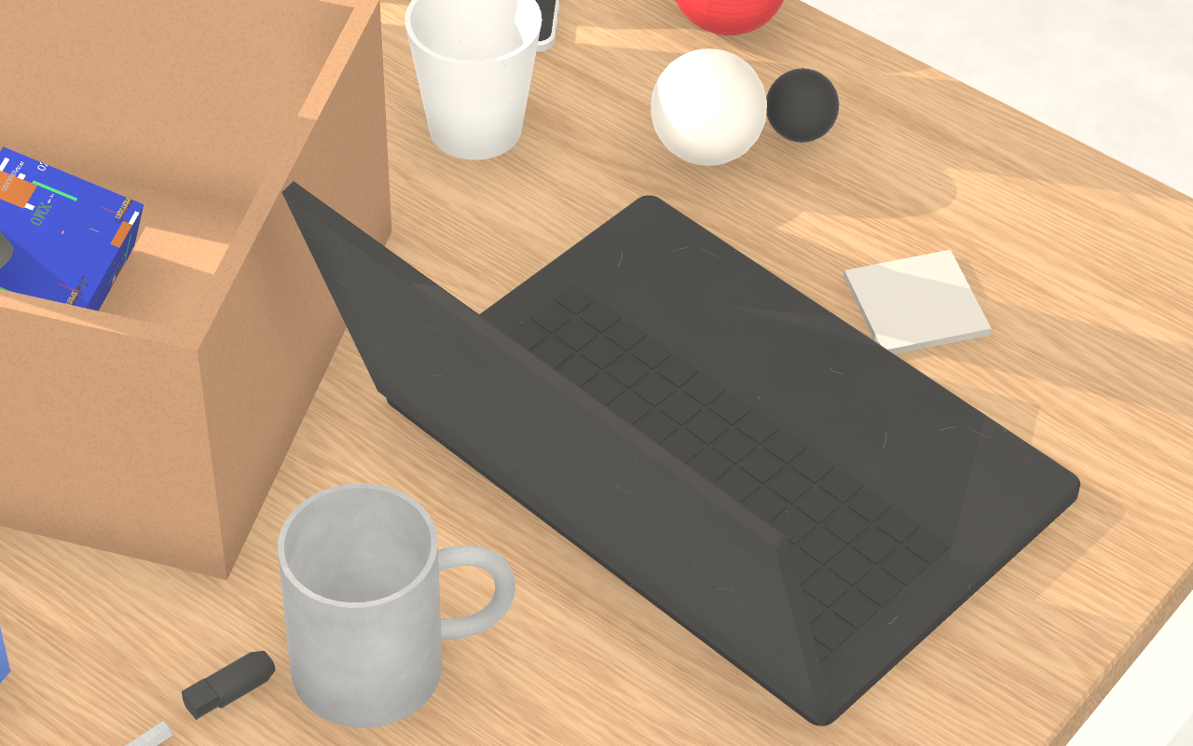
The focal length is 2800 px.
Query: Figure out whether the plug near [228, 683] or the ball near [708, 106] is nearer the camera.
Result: plug
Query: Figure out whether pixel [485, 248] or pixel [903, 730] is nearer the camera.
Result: pixel [903, 730]
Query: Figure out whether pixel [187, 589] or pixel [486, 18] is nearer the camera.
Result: pixel [187, 589]
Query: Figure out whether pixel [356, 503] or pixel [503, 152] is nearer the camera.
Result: pixel [356, 503]
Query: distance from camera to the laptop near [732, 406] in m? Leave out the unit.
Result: 1.48
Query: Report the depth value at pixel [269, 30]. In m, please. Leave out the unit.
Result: 1.48
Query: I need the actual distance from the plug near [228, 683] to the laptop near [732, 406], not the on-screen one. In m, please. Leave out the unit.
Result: 0.31
